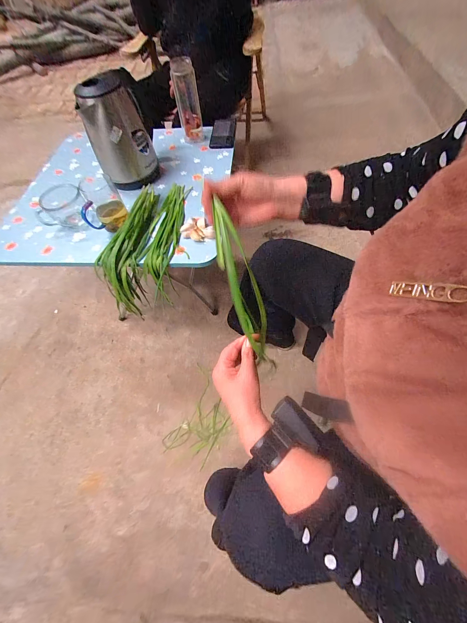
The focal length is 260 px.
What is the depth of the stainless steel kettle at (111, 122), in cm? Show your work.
Opposite edges: (98, 73), (135, 189)
Real size ≈ 30.8 cm
Size in the image = sqrt((135 - 98)^2 + (189 - 73)^2) = 122 px
Distance from the camera = focal length * real size / size in the image = 260 * 30.8 / 122 = 65.6 cm
